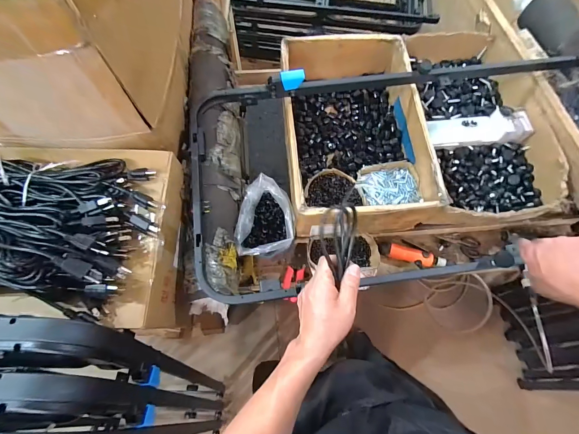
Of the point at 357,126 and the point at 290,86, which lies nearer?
the point at 290,86

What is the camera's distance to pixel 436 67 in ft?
3.118

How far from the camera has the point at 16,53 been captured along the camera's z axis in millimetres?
405

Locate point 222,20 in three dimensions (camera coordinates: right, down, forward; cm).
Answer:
(-19.5, -56.6, 84.8)

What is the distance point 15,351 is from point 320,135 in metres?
0.804

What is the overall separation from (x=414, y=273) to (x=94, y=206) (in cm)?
60.8

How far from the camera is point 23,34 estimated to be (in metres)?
0.383

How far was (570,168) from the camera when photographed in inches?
29.91

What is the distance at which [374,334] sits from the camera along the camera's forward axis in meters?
1.326

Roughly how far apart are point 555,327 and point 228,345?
1445 millimetres

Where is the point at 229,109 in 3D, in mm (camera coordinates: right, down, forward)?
(-149, -266, 725)

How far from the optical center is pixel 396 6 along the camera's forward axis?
1.783 m

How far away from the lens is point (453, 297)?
1.344 metres

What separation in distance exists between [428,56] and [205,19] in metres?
0.706

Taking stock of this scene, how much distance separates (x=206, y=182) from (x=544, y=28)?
1.145 metres

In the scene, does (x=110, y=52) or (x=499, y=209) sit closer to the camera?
(x=110, y=52)

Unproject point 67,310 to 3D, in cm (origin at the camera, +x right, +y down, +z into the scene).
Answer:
(-36.3, 15.4, 48.2)

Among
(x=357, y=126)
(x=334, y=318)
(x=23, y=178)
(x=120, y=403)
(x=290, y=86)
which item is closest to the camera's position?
(x=334, y=318)

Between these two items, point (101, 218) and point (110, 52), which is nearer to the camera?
point (110, 52)

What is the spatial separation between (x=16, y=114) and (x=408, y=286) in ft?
4.757

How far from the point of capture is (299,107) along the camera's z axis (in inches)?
35.14

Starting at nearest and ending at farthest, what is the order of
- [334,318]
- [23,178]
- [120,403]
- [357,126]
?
[334,318], [120,403], [23,178], [357,126]

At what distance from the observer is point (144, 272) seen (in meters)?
0.516
